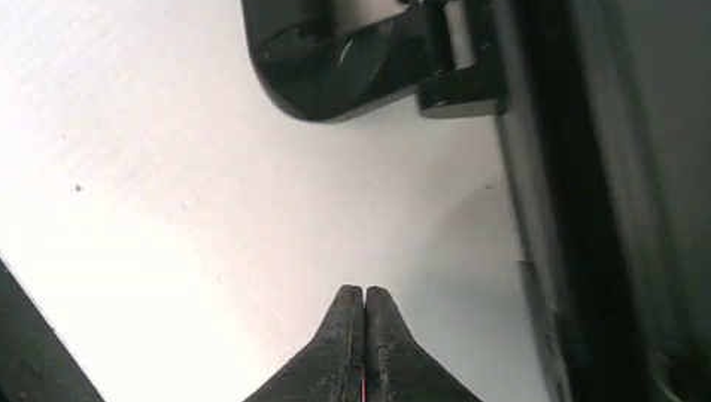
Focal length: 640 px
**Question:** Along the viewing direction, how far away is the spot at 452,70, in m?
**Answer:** 0.142m

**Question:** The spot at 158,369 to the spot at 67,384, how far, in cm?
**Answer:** 3.2cm

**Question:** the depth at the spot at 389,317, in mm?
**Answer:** 118mm

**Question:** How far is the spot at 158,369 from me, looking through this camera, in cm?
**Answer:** 18.1cm

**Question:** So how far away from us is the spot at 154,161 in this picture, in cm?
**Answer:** 18.8cm

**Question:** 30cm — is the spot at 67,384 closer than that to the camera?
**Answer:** yes

